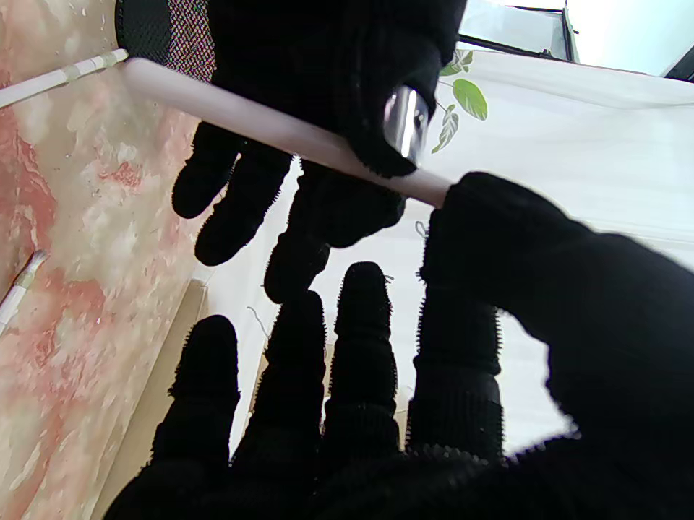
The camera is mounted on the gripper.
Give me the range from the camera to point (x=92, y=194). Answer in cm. Roughly 32.1 cm.
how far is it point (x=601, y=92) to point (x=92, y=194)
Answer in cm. They're about 118.6 cm apart.
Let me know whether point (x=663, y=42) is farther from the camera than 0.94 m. Yes
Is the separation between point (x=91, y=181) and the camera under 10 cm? No
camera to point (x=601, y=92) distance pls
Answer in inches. Maybe 40.0 in.
